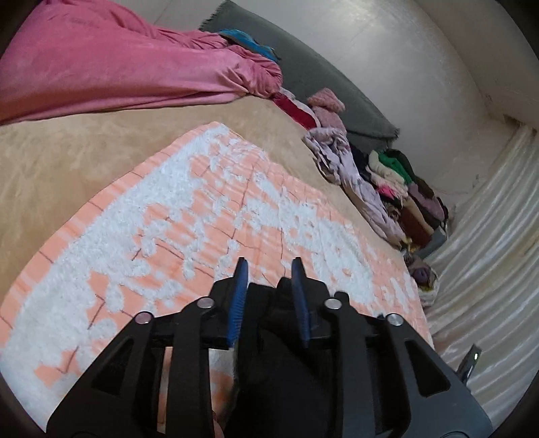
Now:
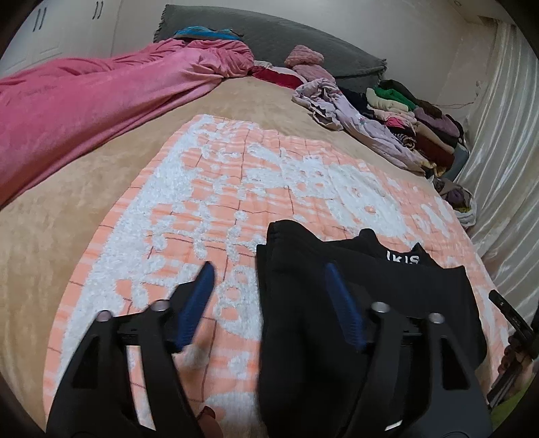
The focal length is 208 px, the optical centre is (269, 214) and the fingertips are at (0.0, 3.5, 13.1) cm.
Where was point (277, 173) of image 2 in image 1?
[275, 211]
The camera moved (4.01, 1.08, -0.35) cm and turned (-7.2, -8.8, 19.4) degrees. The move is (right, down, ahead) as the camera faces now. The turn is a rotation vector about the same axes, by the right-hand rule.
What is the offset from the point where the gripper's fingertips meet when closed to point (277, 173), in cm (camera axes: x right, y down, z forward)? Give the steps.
Same point in image 1: (275, 211)
Lens distortion: small
Corrected for the turn = (275, 211) rotated by (7.2, 8.8, -19.4) degrees = (301, 178)
Parallax in x = 301 - 277 = 24 px
Pixels from centre = 301 - 269 = 32 px
Depth = (focal length * move right - pixels from centre * move ahead) / parallax = (208 * 4.01 - 32 * (-0.35)) / 24 = (834.08 - (-11.2)) / 24 = 845.28 / 24 = 35.2 cm
Right of the camera ~ 1.5 cm
Down from the camera ~ -7.1 cm
From the fingertips = (right, down, depth) - fingertips = (1.5, -7.1, 35.2) - (0.0, 3.5, 13.1) = (1.5, -10.6, 22.1) cm
Between the fingers? no
